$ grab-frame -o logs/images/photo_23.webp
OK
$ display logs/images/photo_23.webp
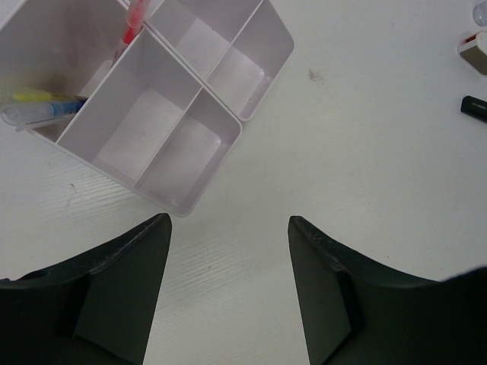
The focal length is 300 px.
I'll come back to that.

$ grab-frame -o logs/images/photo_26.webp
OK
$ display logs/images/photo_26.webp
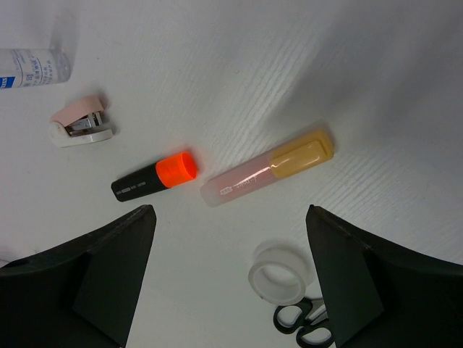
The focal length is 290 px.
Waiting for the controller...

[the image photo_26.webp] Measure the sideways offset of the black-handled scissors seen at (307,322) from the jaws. Right by 7.5 centimetres.
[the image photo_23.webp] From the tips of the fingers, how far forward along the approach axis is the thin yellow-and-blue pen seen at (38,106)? 5.8 centimetres.
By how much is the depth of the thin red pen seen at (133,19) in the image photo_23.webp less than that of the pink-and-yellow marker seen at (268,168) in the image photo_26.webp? 4.4 centimetres.
